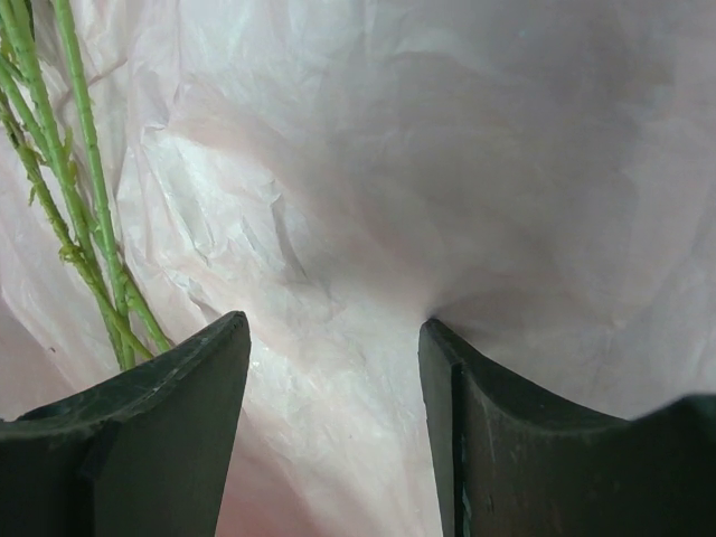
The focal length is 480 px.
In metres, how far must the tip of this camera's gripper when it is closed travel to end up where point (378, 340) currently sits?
0.019

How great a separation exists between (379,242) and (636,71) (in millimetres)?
73

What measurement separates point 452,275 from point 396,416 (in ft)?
0.205

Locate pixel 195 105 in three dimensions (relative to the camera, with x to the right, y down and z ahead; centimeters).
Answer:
(-5.6, -5.6, 16.3)

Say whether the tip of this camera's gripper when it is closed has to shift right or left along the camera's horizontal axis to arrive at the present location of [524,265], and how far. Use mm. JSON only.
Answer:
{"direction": "right", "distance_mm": 49}

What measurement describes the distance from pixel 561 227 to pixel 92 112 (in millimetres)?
192

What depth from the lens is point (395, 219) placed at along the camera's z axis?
132 millimetres

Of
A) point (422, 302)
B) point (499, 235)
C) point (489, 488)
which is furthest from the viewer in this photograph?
point (422, 302)

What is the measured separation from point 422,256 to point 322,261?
3.8 centimetres

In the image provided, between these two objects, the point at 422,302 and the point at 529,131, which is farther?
the point at 422,302

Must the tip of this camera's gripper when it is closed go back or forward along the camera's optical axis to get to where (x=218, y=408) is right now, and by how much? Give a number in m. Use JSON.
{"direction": "back", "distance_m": 0.034}

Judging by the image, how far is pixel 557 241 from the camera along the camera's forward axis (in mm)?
113

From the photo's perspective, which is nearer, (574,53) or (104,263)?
(574,53)

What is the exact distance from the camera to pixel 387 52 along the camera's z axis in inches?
4.61

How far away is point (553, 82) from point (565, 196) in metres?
0.025

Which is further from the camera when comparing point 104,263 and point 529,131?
point 104,263

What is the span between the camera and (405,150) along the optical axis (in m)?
0.121

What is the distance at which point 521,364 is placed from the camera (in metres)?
0.129

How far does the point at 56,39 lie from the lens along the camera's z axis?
0.624ft

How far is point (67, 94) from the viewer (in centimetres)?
20.1

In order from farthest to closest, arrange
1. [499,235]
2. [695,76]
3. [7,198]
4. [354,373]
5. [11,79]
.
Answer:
[7,198], [11,79], [354,373], [499,235], [695,76]

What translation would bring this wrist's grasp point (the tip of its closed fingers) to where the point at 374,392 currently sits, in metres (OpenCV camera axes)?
(0.013, 0.026, 0.018)

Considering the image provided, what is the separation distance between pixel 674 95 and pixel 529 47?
0.098 ft

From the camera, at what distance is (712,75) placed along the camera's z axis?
0.299ft

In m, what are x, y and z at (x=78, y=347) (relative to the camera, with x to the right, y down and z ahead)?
(-0.172, 0.049, 0.292)

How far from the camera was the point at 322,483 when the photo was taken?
0.656ft

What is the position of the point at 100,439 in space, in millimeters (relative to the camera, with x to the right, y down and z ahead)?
(-34, 23, 63)
